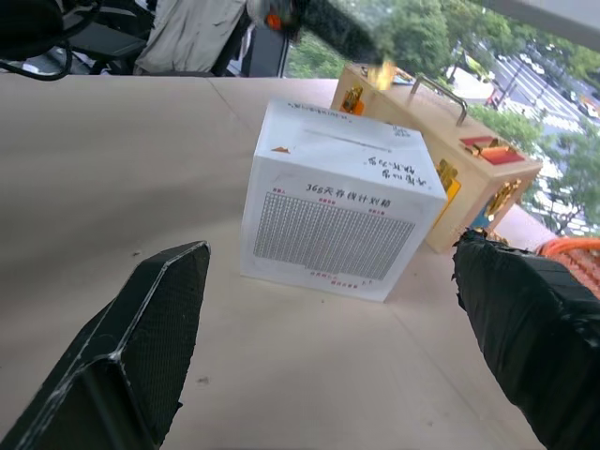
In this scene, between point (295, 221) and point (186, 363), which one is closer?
point (186, 363)

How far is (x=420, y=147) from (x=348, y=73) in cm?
24.7

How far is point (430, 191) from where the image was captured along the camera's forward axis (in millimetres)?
316

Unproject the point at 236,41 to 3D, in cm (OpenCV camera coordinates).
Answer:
(-16.9, -53.1, 107.8)

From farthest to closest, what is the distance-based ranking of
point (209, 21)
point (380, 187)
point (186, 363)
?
point (209, 21) → point (380, 187) → point (186, 363)

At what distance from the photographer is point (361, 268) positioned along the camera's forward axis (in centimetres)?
36.9

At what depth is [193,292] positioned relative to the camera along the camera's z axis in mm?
90

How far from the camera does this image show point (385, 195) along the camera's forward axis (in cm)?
31.3

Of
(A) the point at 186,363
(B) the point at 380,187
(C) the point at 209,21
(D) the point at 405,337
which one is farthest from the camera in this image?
(C) the point at 209,21

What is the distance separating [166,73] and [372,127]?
82.9 cm

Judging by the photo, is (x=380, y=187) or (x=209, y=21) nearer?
(x=380, y=187)

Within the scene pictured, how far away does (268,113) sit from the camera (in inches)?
14.02

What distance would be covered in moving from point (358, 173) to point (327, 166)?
0.088ft

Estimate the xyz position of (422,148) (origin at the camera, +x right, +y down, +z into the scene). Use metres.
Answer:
(0.128, -0.075, 0.370)

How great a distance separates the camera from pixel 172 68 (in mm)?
1081

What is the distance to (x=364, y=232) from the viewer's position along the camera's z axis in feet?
1.113

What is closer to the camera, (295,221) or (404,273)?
(295,221)

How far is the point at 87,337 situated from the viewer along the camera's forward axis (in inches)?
2.38

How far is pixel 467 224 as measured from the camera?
454mm

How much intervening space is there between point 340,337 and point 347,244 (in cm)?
9.2

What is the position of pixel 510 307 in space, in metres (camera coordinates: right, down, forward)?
(0.045, 0.017, 0.076)

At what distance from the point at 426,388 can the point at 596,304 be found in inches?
12.42
